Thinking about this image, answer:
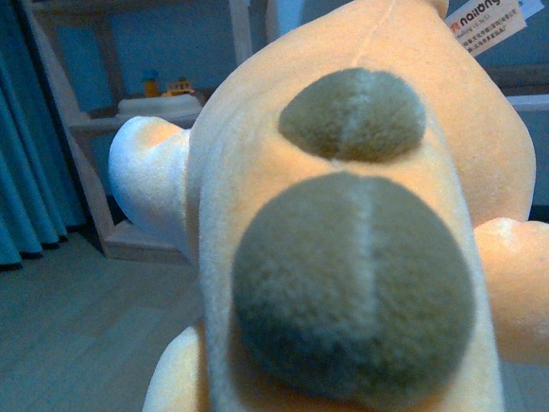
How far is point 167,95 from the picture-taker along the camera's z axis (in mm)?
1051

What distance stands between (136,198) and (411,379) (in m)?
0.102

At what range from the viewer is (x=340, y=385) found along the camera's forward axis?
0.198ft

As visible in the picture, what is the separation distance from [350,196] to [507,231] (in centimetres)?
5.9

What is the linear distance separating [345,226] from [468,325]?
2.9cm

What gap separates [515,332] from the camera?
92 mm

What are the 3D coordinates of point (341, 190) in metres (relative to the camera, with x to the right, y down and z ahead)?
(0.012, -0.003, 0.068)

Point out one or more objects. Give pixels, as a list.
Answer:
- white printed tag (488, 16)

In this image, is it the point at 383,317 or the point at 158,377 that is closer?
the point at 383,317

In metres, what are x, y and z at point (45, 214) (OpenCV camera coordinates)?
(-0.842, 0.033, 1.386)

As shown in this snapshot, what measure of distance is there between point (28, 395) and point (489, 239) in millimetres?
991

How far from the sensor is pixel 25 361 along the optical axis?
34.46 inches

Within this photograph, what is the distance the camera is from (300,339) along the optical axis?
61 millimetres

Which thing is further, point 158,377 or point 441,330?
point 158,377

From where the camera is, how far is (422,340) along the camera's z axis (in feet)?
0.198

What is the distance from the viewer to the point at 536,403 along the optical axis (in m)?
0.656

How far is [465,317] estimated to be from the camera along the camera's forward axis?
6.6cm
